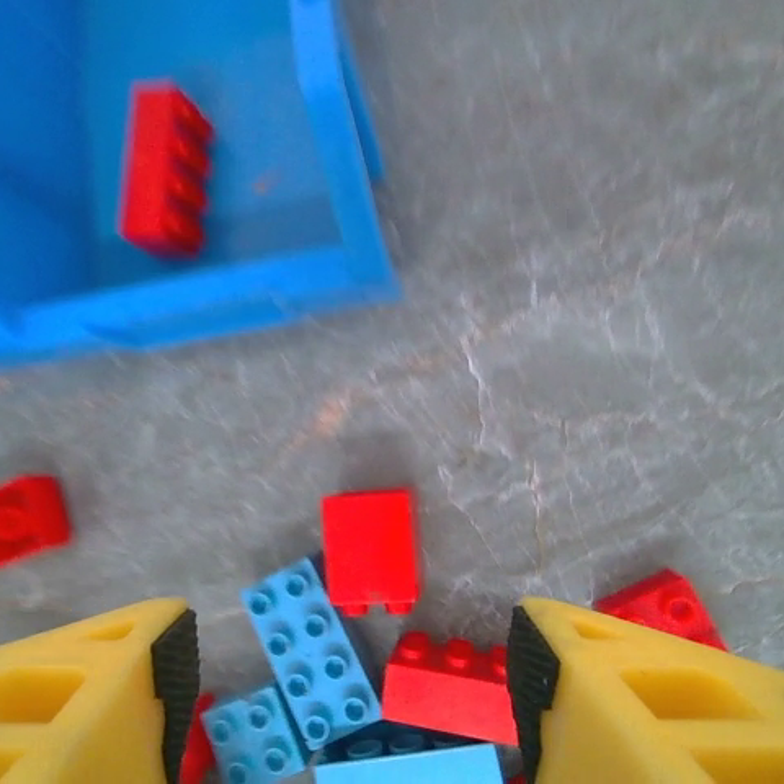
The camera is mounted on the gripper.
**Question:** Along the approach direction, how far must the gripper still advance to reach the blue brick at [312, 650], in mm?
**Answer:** Around 102 mm.

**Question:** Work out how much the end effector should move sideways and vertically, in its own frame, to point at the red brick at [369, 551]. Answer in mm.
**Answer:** Right: 7 mm, down: 78 mm.

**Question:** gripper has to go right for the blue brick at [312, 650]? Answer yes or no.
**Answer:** No.

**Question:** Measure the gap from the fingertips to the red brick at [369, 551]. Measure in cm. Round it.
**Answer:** Around 13 cm.

